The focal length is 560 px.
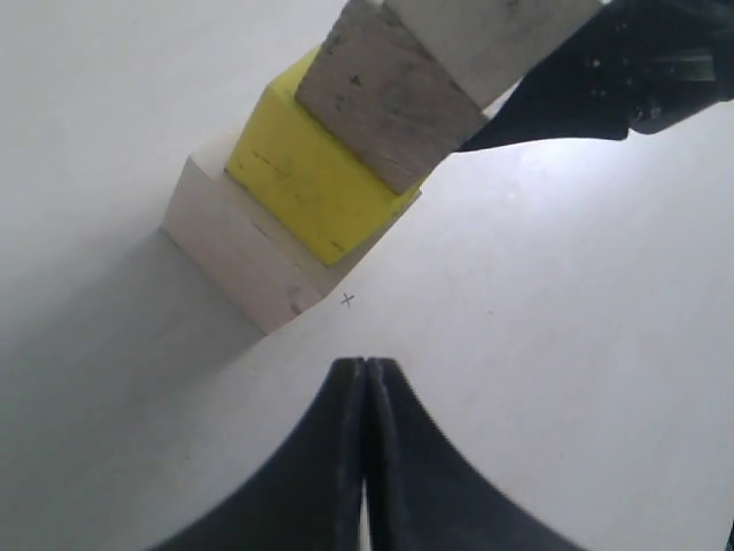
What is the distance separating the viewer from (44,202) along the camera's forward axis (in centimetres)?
27.2

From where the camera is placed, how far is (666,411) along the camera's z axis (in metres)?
0.421

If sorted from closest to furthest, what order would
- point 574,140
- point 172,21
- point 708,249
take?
point 172,21, point 574,140, point 708,249

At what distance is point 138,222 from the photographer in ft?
0.948

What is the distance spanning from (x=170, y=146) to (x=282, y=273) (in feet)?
0.388

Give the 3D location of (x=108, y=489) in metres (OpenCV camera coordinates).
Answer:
(-0.111, 0.103, 0.246)

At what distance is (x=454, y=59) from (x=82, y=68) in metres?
0.239

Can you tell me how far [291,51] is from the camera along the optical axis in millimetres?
370

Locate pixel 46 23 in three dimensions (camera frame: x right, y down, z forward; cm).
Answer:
(-16.8, -11.9, 30.1)

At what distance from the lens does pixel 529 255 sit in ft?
1.343

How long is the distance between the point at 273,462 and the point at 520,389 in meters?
0.315

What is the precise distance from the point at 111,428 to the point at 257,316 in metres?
0.082

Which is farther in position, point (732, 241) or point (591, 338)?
point (732, 241)

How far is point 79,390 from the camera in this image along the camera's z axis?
0.253 metres

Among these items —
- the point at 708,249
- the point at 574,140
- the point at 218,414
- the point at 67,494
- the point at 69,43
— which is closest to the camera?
the point at 67,494

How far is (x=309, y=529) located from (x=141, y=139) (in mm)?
283

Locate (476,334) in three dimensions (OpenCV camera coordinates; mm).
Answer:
(72, 55, 364)

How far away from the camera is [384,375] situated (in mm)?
106

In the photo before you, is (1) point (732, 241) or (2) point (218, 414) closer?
(2) point (218, 414)

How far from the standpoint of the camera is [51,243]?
0.268 m

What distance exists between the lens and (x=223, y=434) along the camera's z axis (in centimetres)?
27.5

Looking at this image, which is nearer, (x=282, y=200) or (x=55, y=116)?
(x=282, y=200)

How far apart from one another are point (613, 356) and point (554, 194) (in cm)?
12.8
